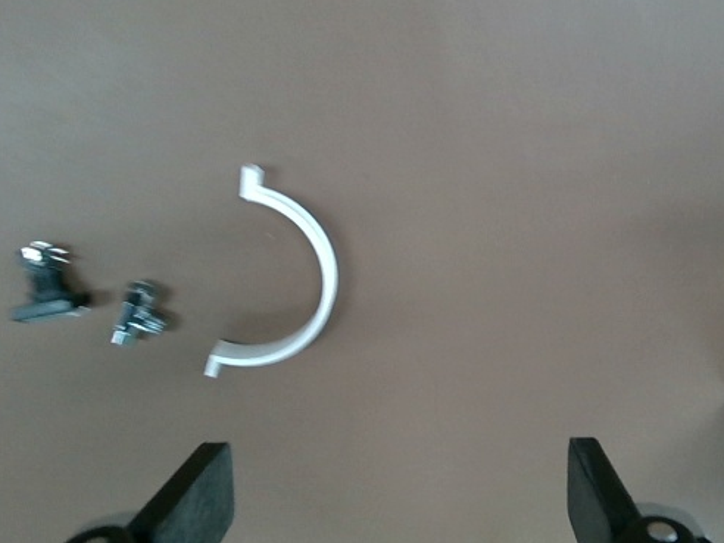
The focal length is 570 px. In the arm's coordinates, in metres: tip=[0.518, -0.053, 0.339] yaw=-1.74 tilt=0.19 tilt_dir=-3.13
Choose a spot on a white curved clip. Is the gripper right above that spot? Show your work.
White curved clip: pixel (225, 355)
Spot straight below the gripper: (412, 203)
Error right in the picture ≈ -0.172 m
Error up in the picture ≈ -0.132 m
Picture right, in the arm's axes = (cos(yaw), sin(yaw)) = (cos(-1.74), sin(-1.74)) = (-0.168, -0.986)
Picture up, in the arm's axes = (-sin(yaw), cos(yaw)) = (0.986, -0.168)
Move = error right * picture right + error up * picture up = -0.172 * (-0.168, -0.986) + (-0.132) * (0.986, -0.168) = (-0.101, 0.192) m
New position = tip + move = (0.518, -0.053) + (-0.101, 0.192) = (0.417, 0.139) m
Length of the move = sqrt((-0.101)^2 + 0.192^2) = 0.217 m
Lined up (within 0.02 m)? 0.217 >= 0.02, so no
